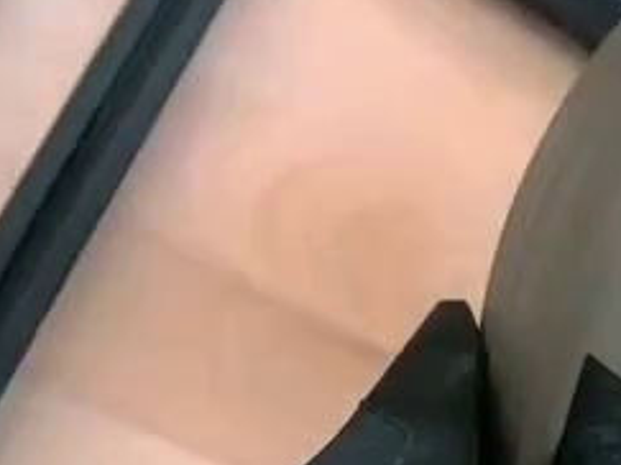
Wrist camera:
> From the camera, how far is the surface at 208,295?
The camera is 231 millimetres from the surface at 208,295.
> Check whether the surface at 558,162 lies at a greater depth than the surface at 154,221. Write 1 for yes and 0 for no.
0
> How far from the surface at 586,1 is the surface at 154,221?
That's roughly 146 millimetres.
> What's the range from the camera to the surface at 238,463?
Maybe 232 millimetres.
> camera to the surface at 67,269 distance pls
215 millimetres, roughly.
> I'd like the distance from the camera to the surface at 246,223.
The camera is 235 millimetres from the surface at 246,223.
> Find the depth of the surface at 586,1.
It's roughly 248 millimetres from the lens.
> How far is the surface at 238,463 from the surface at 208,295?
The distance is about 47 millimetres.
